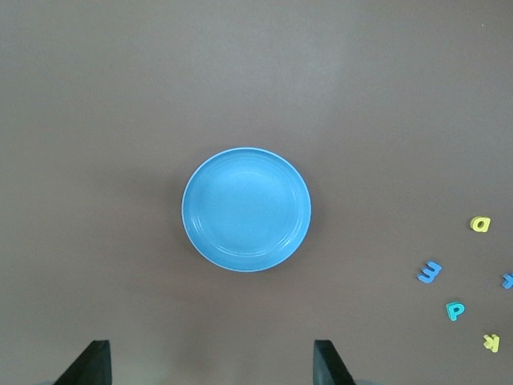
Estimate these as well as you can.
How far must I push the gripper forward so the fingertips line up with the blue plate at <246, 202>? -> Around 384 mm forward.
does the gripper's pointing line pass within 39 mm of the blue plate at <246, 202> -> No
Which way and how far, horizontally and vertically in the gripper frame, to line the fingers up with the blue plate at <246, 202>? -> Go 28 mm right and 52 mm up.
